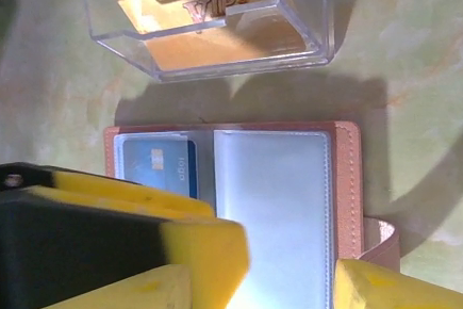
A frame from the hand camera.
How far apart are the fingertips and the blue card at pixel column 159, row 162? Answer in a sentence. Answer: I'd put it at 5.5 in.
